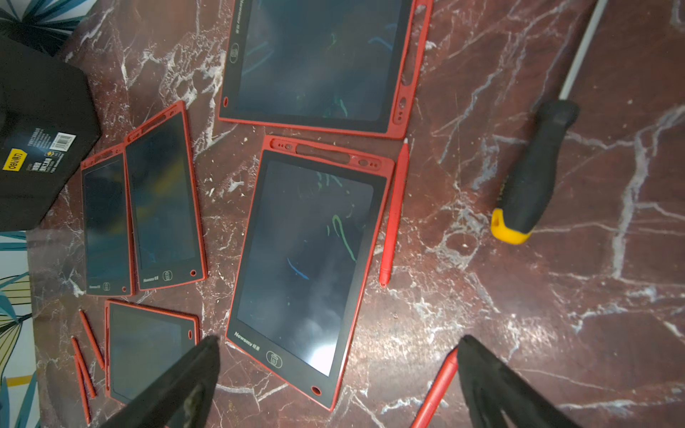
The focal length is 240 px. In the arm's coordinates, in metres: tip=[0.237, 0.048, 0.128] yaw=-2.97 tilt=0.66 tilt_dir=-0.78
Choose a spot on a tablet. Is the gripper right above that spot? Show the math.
Tablet: pixel (319, 197)
Spot straight below the gripper: (395, 283)
Offset right in the picture ≈ -0.070 m
Offset up in the picture ≈ 0.070 m
Picture right, in the arm's axes = (cos(yaw), sin(yaw)) = (cos(-2.97), sin(-2.97)) = (-0.985, -0.171)
Picture up, in the arm's axes = (-sin(yaw), cos(yaw)) = (0.171, -0.985)
Move = offset right × picture right + offset up × picture up = -0.070 × (-0.985, -0.171) + 0.070 × (0.171, -0.985) = (0.081, -0.057) m
Goal = tip + move = (0.237, 0.048) + (0.081, -0.057) = (0.318, -0.009) m
Length of the move = √(0.081² + (-0.057)²) = 0.099 m
Lined up (within 0.02 m)? 0.099 ≥ 0.02, so no
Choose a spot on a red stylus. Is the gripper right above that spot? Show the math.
Red stylus: pixel (403, 161)
Spot straight below the gripper: (395, 283)
Offset right in the picture ≈ 0.009 m
Offset up in the picture ≈ 0.096 m
Picture right, in the arm's axes = (cos(yaw), sin(yaw)) = (cos(-2.97), sin(-2.97)) = (-0.985, -0.171)
Picture up, in the arm's axes = (-sin(yaw), cos(yaw)) = (0.171, -0.985)
Move = offset right × picture right + offset up × picture up = 0.009 × (-0.985, -0.171) + 0.096 × (0.171, -0.985) = (0.008, -0.096) m
Goal = tip + move = (0.237, 0.048) + (0.008, -0.096) = (0.245, -0.048) m
Length of the move = √(0.008² + (-0.096)²) = 0.096 m
Lined up (within 0.02 m)? 0.096 ≥ 0.02, so no
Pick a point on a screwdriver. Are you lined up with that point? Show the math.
Screwdriver: pixel (526, 190)
Spot straight below the gripper: (395, 283)
Offset right in the picture ≈ 0.085 m
Offset up in the picture ≈ 0.067 m
Picture right, in the arm's axes = (cos(yaw), sin(yaw)) = (cos(-2.97), sin(-2.97)) = (-0.985, -0.171)
Picture up, in the arm's axes = (-sin(yaw), cos(yaw)) = (0.171, -0.985)
Move = offset right × picture right + offset up × picture up = 0.085 × (-0.985, -0.171) + 0.067 × (0.171, -0.985) = (-0.072, -0.081) m
Goal = tip + move = (0.237, 0.048) + (-0.072, -0.081) = (0.165, -0.033) m
Length of the move = √((-0.072)² + (-0.081)²) = 0.108 m
Lined up (within 0.02 m)? 0.108 ≥ 0.02, so no
